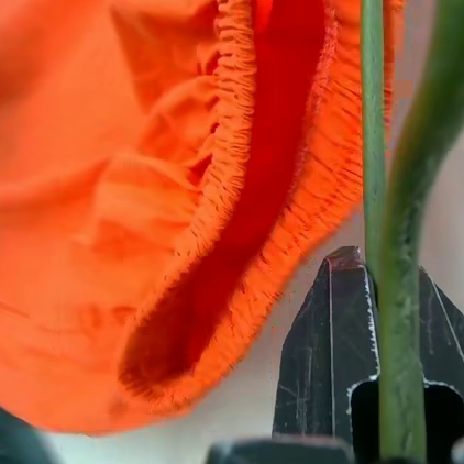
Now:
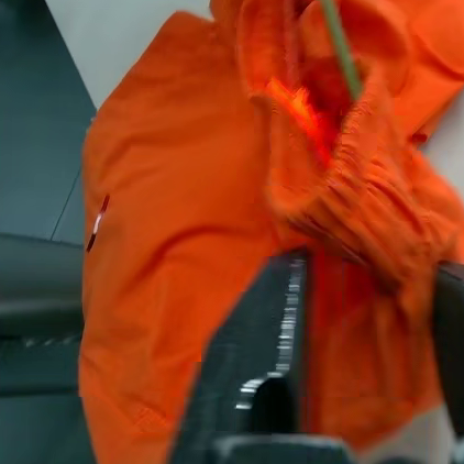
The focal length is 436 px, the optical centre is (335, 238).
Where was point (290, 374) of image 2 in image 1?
on the gripper
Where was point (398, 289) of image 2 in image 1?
moved
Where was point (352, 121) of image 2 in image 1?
moved
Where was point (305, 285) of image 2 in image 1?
on the gripper
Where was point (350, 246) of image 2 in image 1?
moved
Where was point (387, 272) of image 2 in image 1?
moved
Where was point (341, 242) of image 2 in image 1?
moved
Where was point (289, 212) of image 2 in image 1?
moved
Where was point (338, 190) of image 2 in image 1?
moved
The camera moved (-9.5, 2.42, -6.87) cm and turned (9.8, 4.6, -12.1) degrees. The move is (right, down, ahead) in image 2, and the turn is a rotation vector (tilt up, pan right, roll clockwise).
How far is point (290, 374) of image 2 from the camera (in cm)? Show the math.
In image 1: it moves with the camera, so can't triangulate
Depth ~ 6.0 cm
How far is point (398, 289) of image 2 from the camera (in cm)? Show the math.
In image 1: it moved, so can't triangulate
Depth ~ 8.7 cm
